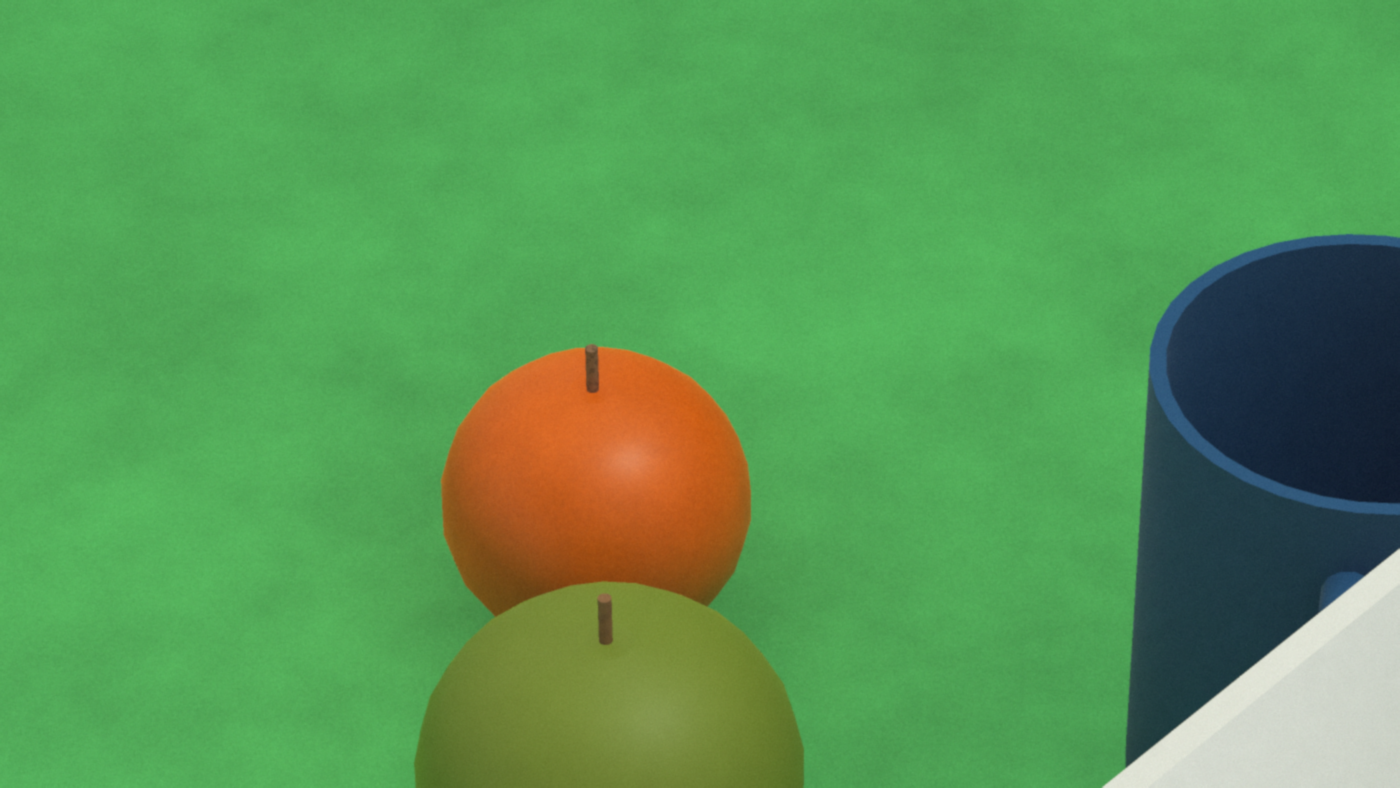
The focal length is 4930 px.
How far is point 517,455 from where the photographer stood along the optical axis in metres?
0.946

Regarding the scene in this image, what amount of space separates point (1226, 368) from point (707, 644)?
0.382ft

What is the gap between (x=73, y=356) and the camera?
1.052 m

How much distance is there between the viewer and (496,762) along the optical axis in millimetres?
874

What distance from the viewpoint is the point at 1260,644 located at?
2.905ft

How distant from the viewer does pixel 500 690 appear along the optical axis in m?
0.880

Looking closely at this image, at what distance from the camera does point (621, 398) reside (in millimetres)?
951

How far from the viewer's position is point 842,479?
3.341 feet

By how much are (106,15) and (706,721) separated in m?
0.341

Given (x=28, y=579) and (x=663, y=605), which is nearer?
(x=663, y=605)

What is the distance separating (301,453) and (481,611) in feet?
0.208

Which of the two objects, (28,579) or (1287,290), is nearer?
(1287,290)

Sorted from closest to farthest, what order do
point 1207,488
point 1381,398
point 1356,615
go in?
1. point 1356,615
2. point 1207,488
3. point 1381,398

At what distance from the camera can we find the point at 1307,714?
73.2cm

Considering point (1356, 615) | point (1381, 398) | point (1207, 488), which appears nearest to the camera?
point (1356, 615)

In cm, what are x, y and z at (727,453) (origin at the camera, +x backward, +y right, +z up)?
(-95.8, 0.5, -1.2)

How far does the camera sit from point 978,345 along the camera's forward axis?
105.2 centimetres

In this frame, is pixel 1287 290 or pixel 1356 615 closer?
pixel 1356 615

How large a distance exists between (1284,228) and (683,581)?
200 millimetres

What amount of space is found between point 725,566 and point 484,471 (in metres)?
0.051

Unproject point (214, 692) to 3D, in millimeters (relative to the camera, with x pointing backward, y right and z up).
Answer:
(-970, -96, -59)

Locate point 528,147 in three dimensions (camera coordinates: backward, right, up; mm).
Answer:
(-1109, -39, 55)

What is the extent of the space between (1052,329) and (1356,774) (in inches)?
12.25
